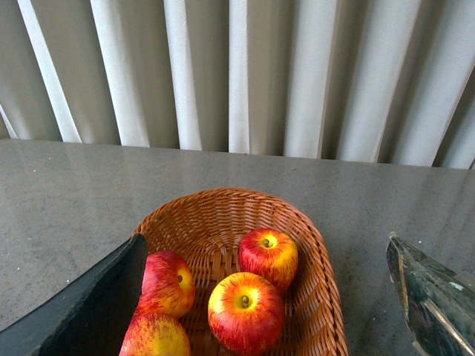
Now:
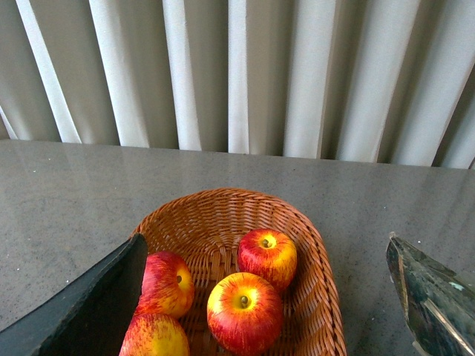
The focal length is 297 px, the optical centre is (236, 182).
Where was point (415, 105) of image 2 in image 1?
[415, 105]
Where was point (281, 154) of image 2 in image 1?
[282, 154]
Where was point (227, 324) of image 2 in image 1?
[228, 324]
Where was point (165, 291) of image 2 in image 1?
[166, 291]
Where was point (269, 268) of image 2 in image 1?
[270, 267]
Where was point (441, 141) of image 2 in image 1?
[441, 141]
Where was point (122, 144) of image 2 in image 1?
[123, 144]
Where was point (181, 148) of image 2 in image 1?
[182, 148]
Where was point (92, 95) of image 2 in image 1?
[92, 94]
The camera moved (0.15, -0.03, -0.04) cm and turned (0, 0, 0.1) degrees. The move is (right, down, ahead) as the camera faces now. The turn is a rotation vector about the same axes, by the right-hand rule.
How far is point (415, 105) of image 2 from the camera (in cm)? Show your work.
Match in image 1: (415, 105)
Lens distortion: small
Corrected for the turn = (415, 105) rotated by (0, 0, -0.1) degrees = (415, 105)
Parallax in x = 415 - 415 = 0 px, too small to triangulate
Depth ≈ 61.8 cm
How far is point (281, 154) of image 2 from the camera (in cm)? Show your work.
Match in image 1: (282, 154)
Lens distortion: small
Corrected for the turn = (282, 154) rotated by (0, 0, -0.1) degrees = (282, 154)
Parallax in x = 282 - 281 = 1 px, too small to triangulate
Depth ≈ 72.0 cm
